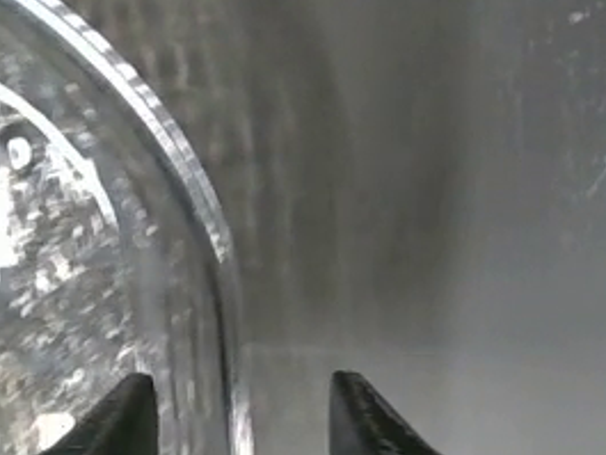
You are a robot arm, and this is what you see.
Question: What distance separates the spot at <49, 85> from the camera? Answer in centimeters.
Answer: Maybe 13.5 centimeters.

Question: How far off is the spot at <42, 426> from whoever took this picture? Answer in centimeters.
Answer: Roughly 16.3 centimeters from the viewpoint.

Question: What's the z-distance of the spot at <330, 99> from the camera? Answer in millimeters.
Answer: Somewhere near 137 millimeters.

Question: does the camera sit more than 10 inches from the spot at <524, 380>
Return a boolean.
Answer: false

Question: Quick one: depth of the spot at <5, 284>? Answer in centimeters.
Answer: Somewhere near 15.1 centimeters.

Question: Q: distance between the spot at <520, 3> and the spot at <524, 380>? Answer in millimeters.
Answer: roughly 65 millimeters

